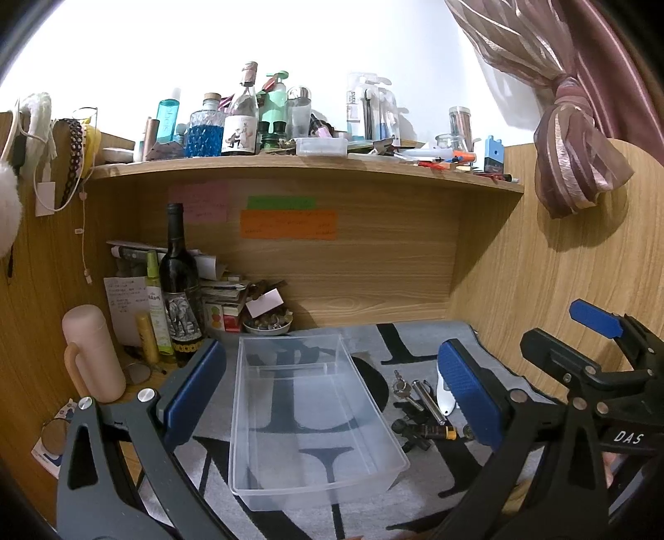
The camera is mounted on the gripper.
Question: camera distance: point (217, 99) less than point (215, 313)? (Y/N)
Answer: Y

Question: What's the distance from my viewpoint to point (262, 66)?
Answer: about 17.1 inches

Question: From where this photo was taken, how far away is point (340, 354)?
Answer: about 15.7 inches

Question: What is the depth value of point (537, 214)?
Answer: about 13.2 inches

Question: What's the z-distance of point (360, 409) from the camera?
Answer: about 11.7 inches

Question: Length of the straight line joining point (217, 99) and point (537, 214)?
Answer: about 22.3 inches

